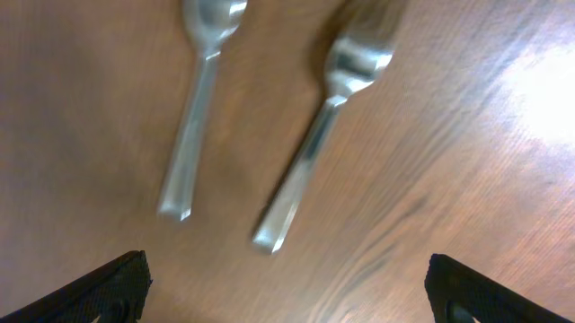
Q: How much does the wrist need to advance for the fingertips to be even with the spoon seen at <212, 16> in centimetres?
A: That'd be 11.4 centimeters.
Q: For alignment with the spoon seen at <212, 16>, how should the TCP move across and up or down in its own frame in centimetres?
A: It needs 4.2 centimeters to the left and 7.7 centimeters up.
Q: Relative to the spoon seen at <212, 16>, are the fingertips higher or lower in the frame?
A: The fingertips are lower in the frame.
